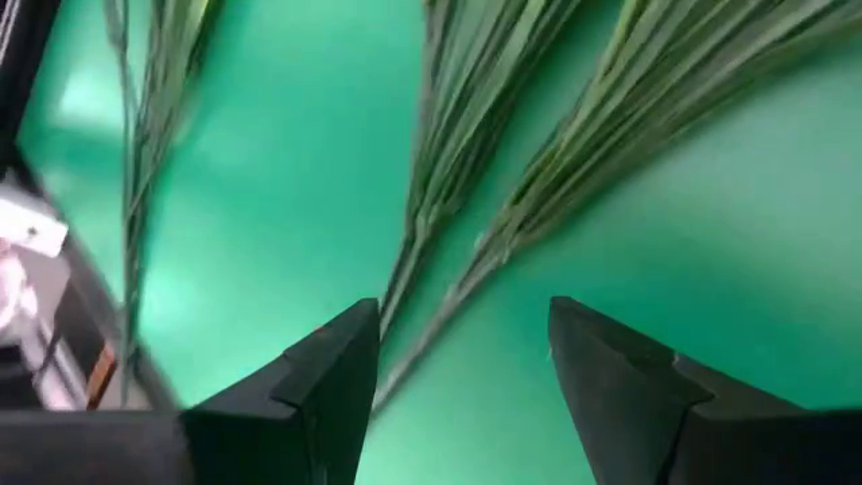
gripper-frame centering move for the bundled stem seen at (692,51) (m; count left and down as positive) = -0.056, -0.062
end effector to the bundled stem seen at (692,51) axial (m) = 0.023
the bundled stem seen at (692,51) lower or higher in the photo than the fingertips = higher
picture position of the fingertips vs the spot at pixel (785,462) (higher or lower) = higher
